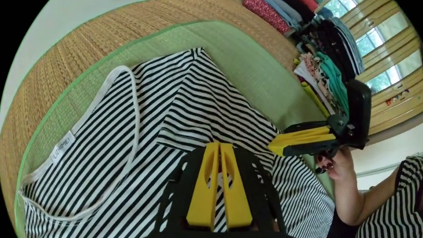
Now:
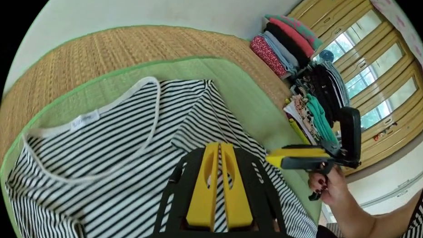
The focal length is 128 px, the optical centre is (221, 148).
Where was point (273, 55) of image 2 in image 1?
[272, 10]
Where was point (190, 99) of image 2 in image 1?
[176, 78]
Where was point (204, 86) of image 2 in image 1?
[192, 57]
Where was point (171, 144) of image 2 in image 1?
[163, 146]
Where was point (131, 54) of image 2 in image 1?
[98, 46]
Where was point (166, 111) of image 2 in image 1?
[148, 103]
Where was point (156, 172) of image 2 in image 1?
[151, 186]
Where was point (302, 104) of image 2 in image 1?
[314, 65]
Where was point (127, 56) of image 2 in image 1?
[94, 51]
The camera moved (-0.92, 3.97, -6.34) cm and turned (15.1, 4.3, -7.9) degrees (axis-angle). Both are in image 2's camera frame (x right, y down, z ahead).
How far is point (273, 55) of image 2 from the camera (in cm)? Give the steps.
Match in image 1: (272, 10)
Lens distortion: too large to triangulate
Depth by eye ~ 78.0 cm
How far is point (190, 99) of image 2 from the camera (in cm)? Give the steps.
Match in image 1: (176, 78)
Lens distortion: too large to triangulate
Depth by eye ~ 30.3 cm
